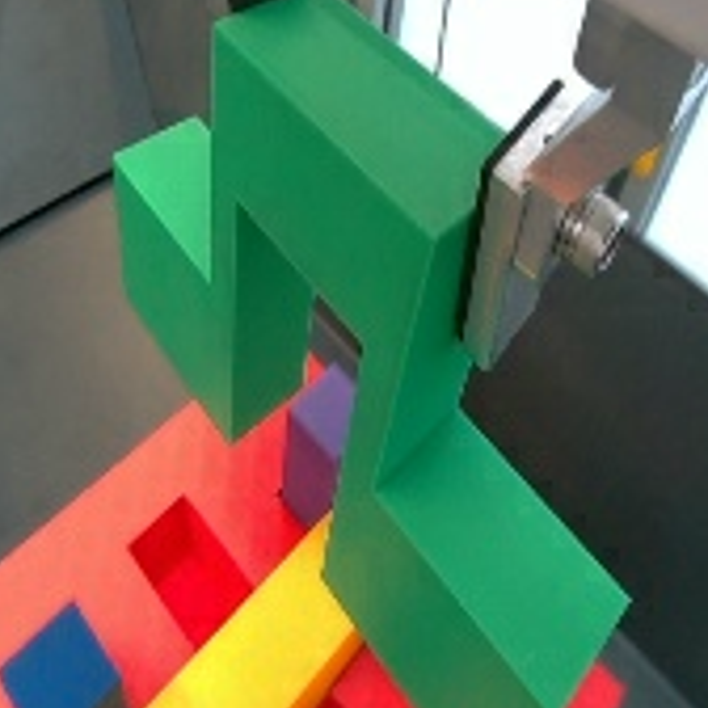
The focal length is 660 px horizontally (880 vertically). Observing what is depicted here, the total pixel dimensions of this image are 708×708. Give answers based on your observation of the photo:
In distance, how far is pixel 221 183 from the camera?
14.5 cm

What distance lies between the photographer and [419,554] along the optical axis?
137 mm

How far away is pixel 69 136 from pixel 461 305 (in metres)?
0.457

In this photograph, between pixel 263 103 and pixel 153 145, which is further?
pixel 153 145

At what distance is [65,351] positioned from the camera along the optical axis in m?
0.426

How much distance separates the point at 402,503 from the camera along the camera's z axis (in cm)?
14.2

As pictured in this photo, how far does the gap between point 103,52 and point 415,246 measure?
49.0 centimetres

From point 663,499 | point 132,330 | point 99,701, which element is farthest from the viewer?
point 132,330

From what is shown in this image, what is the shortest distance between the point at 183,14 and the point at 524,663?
1.506ft

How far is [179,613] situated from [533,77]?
34.3 cm

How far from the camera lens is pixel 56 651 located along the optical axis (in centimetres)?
22.4

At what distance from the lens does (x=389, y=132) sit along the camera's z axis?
118 mm

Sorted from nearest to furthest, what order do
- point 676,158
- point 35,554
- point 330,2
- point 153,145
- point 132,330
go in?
1. point 330,2
2. point 153,145
3. point 35,554
4. point 676,158
5. point 132,330

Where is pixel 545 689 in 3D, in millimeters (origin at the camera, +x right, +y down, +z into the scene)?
(36, 47, 124)

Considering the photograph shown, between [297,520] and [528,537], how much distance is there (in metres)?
0.197

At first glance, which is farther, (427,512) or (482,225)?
(427,512)

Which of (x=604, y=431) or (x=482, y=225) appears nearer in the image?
(x=482, y=225)

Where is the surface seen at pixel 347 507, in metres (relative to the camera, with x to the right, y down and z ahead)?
(-0.001, 0.027, 0.152)

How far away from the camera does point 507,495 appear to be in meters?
0.149

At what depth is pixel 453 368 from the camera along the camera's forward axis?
0.459 feet

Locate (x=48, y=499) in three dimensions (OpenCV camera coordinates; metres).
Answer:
(-0.175, 0.062, 0.371)

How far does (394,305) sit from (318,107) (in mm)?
30

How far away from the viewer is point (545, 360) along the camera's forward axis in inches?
14.73
